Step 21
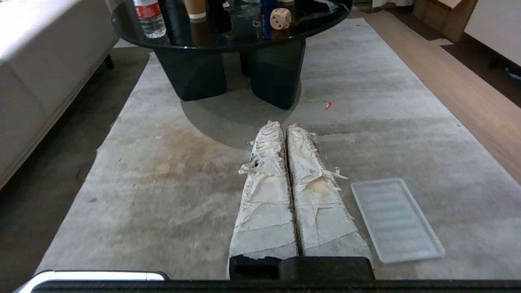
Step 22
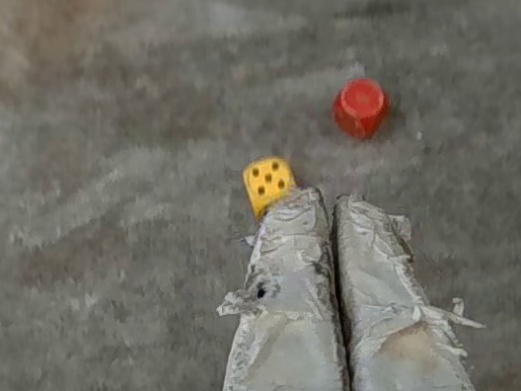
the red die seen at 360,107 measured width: 58 millimeters
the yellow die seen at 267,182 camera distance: 668 millimeters
